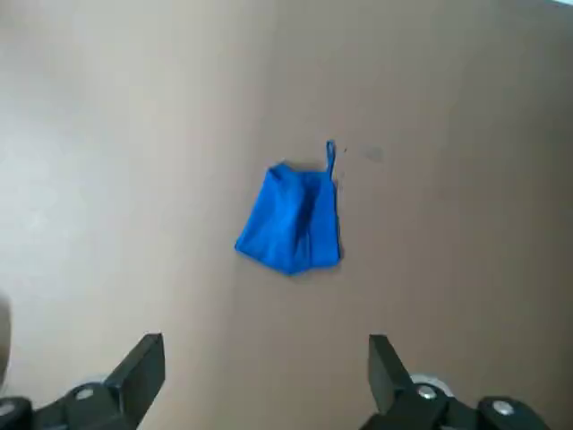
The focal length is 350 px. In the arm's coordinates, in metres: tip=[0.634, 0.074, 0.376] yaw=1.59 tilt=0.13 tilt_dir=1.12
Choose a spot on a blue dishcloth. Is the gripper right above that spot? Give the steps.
Blue dishcloth: at (289, 235)
Spot straight below the gripper: (253, 210)
Gap right in the picture ≈ 0.052 m
Gap up in the picture ≈ -0.038 m
Picture right, in the arm's axes = (cos(yaw), sin(yaw)) = (cos(1.59), sin(1.59)) = (-0.019, 1.000)
Picture up, in the arm's axes = (-sin(yaw), cos(yaw)) = (-1.000, -0.019)
Move = gap right × picture right + gap up × picture up = 0.052 × (-0.019, 1.000) + (-0.038) × (-1.000, -0.019) = (0.037, 0.053) m
New position = tip + move = (0.634, 0.074) + (0.037, 0.053) = (0.671, 0.127) m
Length of the move = √(0.037² + 0.053²) = 0.065 m
Lined up (within 0.02 m)? 0.065 ≥ 0.02, so no
